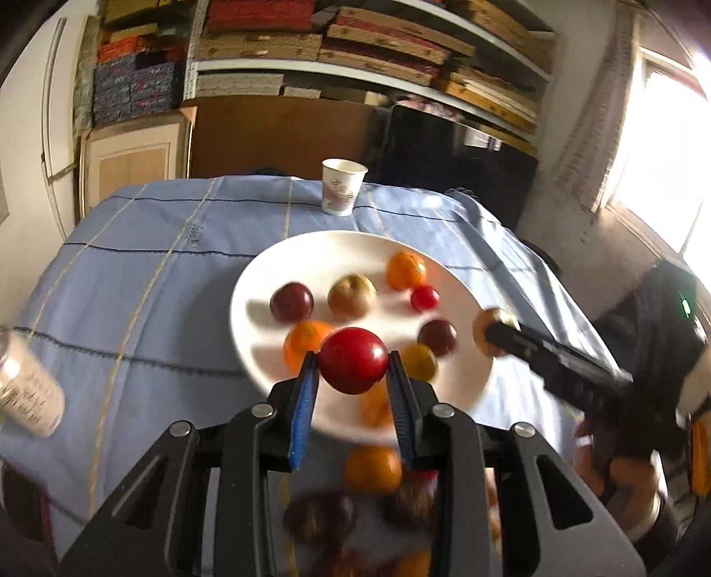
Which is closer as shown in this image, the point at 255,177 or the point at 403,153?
the point at 255,177

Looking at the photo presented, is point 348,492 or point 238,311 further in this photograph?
point 238,311

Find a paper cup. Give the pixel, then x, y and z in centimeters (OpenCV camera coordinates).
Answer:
(342, 187), at (-1.4, -16.9, 41.4)

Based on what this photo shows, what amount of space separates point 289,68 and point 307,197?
89.5 cm

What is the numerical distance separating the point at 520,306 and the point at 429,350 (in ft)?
0.790

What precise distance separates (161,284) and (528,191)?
178.2 cm

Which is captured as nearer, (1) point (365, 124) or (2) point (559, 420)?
(2) point (559, 420)

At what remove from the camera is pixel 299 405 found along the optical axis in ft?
0.259

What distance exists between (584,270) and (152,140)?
2.251m

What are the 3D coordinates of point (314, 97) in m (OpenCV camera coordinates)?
(-0.167, -0.891, 1.007)

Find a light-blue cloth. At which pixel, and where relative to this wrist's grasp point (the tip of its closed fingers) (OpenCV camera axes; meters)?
(147, 284), offset (-0.235, -0.044, 0.121)

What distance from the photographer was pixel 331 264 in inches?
12.83

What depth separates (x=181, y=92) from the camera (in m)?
0.824

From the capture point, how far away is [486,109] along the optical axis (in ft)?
3.464

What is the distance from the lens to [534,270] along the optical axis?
0.453 meters

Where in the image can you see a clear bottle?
[27, 386]

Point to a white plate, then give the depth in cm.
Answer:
(262,284), 26.3 cm

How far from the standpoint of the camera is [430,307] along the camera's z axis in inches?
11.48

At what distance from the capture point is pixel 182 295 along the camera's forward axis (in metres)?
0.255

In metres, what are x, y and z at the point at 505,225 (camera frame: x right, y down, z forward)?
(0.945, -0.413, 1.456)

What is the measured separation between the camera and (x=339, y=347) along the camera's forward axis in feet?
0.363
